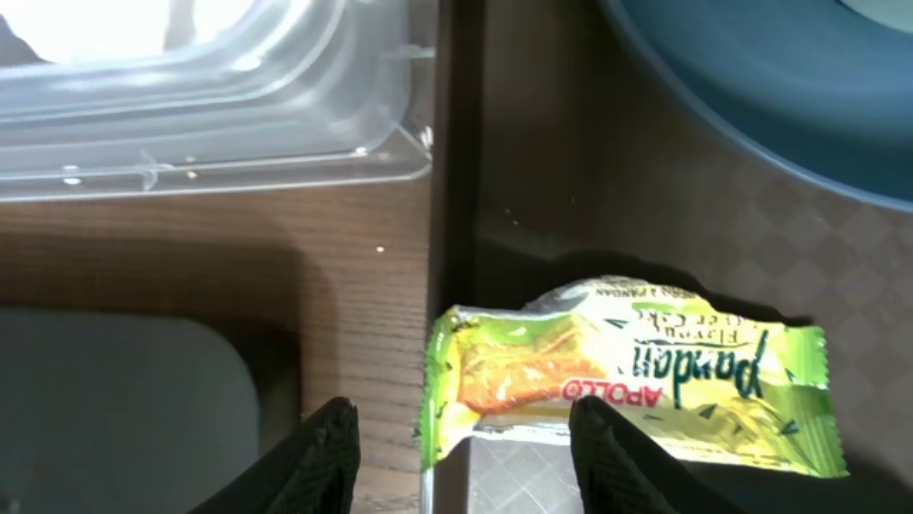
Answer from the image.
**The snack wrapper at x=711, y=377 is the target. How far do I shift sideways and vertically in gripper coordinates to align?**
8.3 cm to the right, then 2.9 cm down

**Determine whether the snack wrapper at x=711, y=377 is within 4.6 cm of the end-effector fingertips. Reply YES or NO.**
NO

